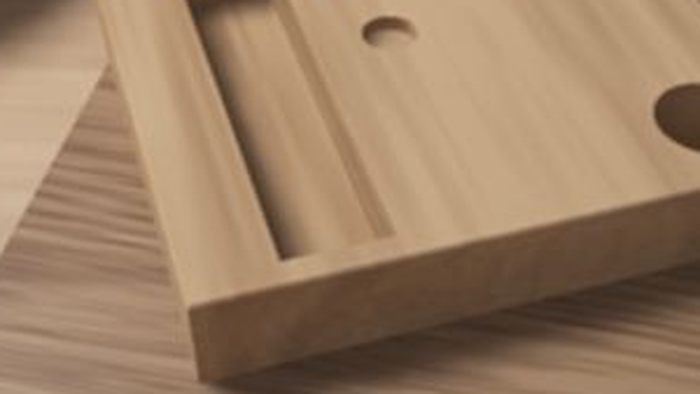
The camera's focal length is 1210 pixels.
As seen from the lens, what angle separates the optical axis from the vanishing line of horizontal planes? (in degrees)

45

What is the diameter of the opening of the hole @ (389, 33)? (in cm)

1

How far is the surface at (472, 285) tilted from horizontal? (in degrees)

90

